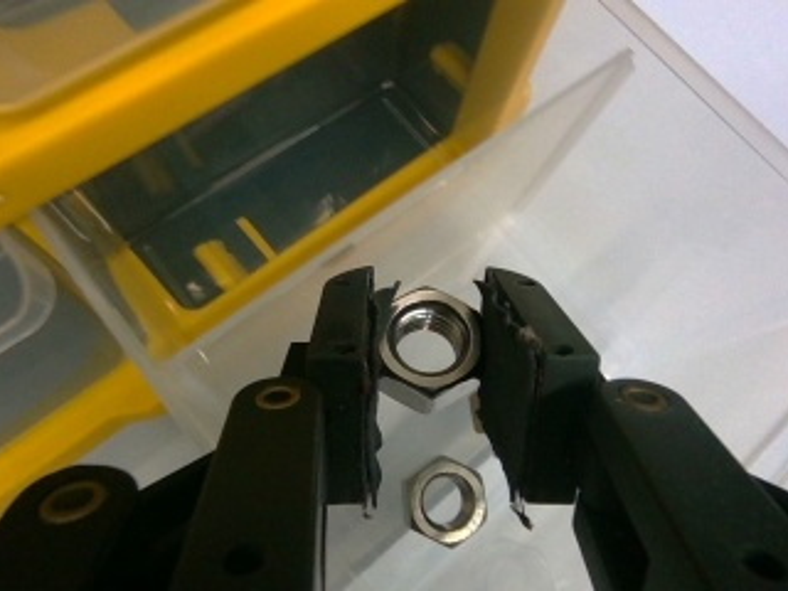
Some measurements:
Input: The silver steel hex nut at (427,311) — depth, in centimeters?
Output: 10.1 cm
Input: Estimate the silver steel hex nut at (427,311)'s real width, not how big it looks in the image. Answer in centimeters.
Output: 1.6 cm
